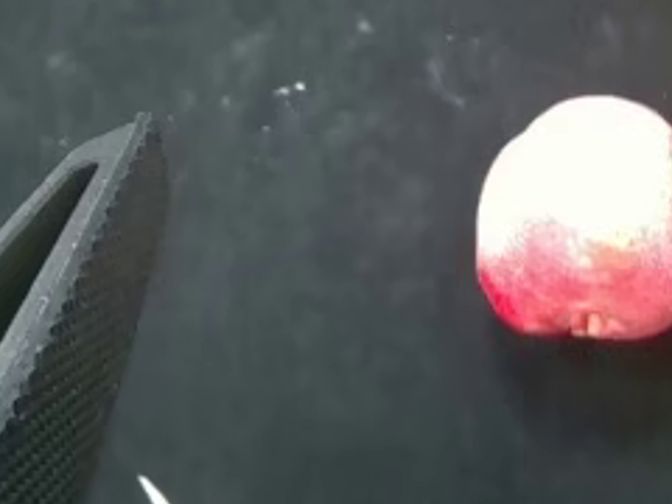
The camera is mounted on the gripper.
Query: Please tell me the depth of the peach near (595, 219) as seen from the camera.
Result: 0.234 m
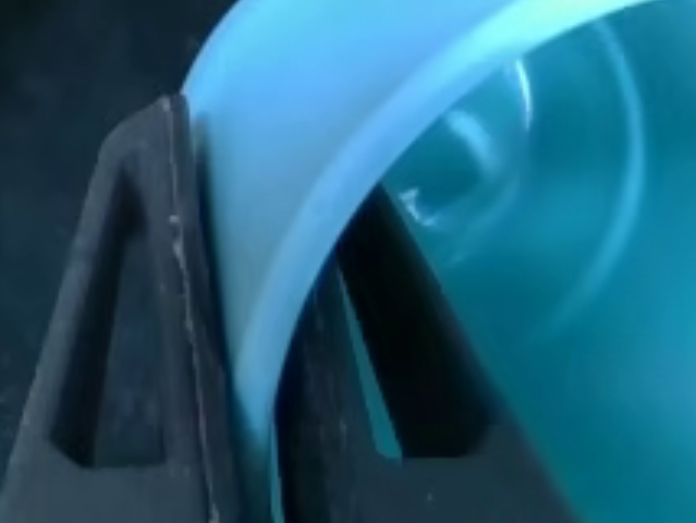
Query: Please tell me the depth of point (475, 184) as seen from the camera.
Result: 0.166 m
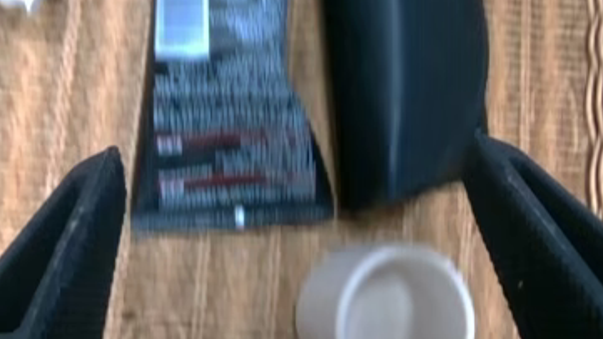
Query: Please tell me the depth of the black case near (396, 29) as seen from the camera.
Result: 0.199 m
